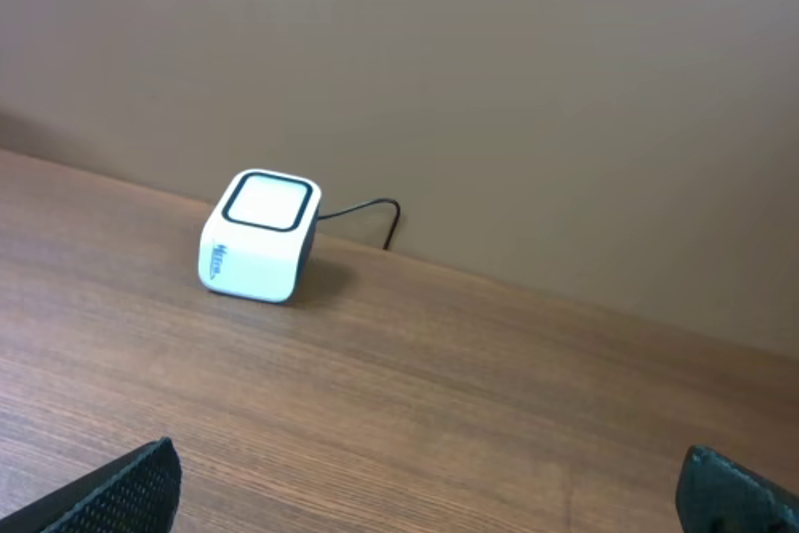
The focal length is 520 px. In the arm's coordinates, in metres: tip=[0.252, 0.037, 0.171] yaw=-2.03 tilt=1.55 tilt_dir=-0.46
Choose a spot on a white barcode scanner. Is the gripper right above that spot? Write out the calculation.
White barcode scanner: pixel (261, 224)
Where the gripper would land: below the picture
Offset right in the picture ≈ -0.134 m
Offset up in the picture ≈ 0.374 m
Picture right, in the arm's axes = (cos(yaw), sin(yaw)) = (cos(-2.03), sin(-2.03)) = (-0.443, -0.896)
Picture up, in the arm's axes = (-sin(yaw), cos(yaw)) = (0.896, -0.443)
Move = offset right × picture right + offset up × picture up = -0.134 × (-0.443, -0.896) + 0.374 × (0.896, -0.443) = (0.394, -0.046) m
Target = tip + move = (0.252, 0.037) + (0.394, -0.046) = (0.646, -0.009) m
Distance to move = √(0.394² + (-0.046)²) = 0.397 m
Lined up (within 0.02 m)? 0.397 ≥ 0.02, so no
